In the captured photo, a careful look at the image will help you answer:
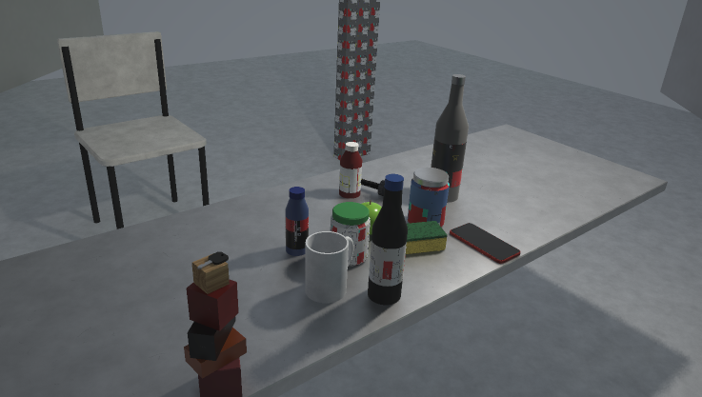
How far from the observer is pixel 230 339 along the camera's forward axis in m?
0.736

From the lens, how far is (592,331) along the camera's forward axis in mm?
2027

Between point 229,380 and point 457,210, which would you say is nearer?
point 229,380

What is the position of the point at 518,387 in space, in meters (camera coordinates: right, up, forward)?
(0.548, -0.619, 1.764)

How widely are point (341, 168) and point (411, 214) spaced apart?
214mm

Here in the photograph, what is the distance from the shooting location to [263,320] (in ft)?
2.938

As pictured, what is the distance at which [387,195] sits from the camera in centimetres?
86.9

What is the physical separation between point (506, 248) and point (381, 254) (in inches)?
13.49

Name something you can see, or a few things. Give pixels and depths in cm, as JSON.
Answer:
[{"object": "cube", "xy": [210, 275], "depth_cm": 66.7}, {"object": "block", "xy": [212, 305], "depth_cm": 67.5}, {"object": "phone", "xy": [485, 243], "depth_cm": 112.7}, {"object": "sponge", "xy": [425, 237], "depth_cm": 108.2}]

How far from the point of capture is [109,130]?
2.386 metres

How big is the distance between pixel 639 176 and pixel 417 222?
0.752m

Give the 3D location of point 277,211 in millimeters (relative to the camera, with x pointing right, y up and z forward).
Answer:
(-165, -30, 1226)

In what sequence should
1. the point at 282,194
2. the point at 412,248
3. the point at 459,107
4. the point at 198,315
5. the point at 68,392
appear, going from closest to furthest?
1. the point at 198,315
2. the point at 68,392
3. the point at 412,248
4. the point at 459,107
5. the point at 282,194

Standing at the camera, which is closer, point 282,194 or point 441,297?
point 441,297

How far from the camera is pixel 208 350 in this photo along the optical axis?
0.694 m

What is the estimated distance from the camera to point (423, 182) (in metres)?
1.130

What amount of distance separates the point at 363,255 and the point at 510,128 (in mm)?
1002

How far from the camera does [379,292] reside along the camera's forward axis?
935 mm
